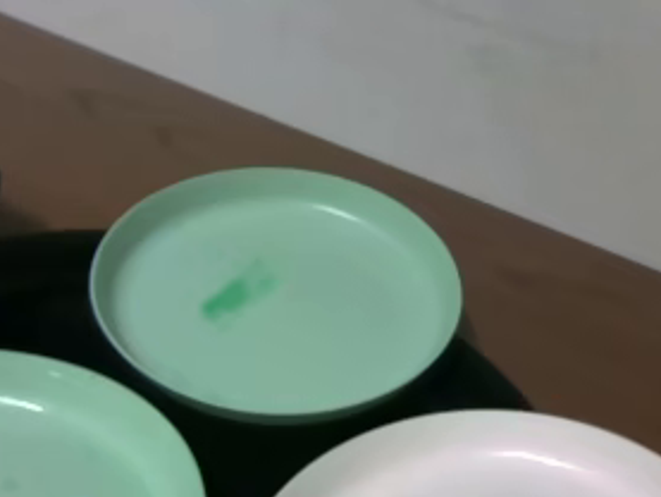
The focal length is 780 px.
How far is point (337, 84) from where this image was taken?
0.68 meters

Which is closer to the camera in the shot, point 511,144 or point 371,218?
point 371,218

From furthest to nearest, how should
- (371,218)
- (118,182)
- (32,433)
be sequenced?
1. (118,182)
2. (371,218)
3. (32,433)

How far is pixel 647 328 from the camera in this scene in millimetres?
500

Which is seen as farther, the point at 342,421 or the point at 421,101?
the point at 421,101

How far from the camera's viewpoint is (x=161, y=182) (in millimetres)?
577

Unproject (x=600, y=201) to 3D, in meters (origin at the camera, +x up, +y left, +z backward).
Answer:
(0.038, -0.215, -0.595)

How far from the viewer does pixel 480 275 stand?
1.737ft

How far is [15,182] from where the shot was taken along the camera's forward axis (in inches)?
21.37

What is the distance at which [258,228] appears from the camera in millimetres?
461

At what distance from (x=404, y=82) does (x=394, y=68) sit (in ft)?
0.05

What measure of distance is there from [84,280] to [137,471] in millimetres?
144

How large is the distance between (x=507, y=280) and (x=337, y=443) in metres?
0.22

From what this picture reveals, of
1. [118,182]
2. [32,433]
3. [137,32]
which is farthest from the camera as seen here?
[137,32]

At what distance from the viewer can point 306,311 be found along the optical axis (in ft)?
1.36

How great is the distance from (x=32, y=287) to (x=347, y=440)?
0.18 m

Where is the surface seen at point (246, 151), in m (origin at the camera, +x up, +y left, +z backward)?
(0.077, 0.063, -0.649)

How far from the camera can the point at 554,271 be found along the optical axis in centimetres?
55.4

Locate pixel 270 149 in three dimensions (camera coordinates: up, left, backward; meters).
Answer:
(0.081, 0.045, -0.663)

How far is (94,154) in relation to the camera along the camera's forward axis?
59.8 cm

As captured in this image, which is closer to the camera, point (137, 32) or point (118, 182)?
point (118, 182)

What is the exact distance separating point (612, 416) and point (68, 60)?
0.58 meters

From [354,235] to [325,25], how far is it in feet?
0.90
